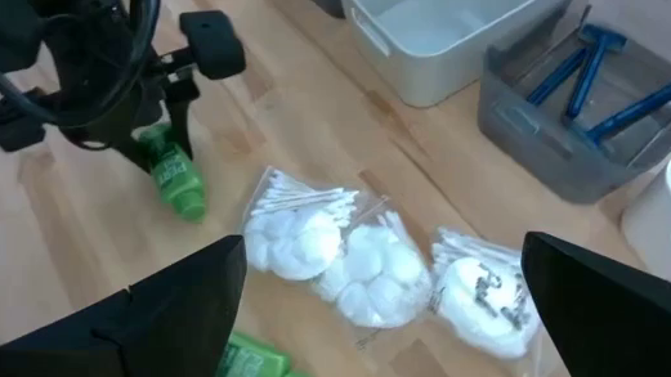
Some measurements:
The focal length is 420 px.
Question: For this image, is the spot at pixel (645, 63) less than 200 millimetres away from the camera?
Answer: no

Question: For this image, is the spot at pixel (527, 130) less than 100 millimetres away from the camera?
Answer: no

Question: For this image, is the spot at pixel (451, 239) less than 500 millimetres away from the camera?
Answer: yes

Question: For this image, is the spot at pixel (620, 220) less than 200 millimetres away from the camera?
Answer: no

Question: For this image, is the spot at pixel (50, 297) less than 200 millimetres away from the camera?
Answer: no

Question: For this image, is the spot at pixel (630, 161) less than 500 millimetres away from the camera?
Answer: yes

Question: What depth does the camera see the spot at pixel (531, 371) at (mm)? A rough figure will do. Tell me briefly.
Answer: 285 millimetres, roughly.

